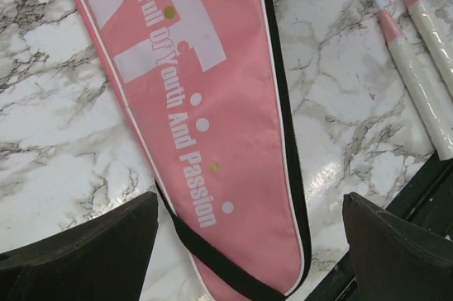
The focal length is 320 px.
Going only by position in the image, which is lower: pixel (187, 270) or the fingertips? pixel (187, 270)
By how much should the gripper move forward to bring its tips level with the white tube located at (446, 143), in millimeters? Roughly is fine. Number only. 186
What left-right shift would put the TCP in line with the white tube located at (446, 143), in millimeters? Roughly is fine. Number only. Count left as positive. -231
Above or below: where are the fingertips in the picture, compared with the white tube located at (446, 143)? below
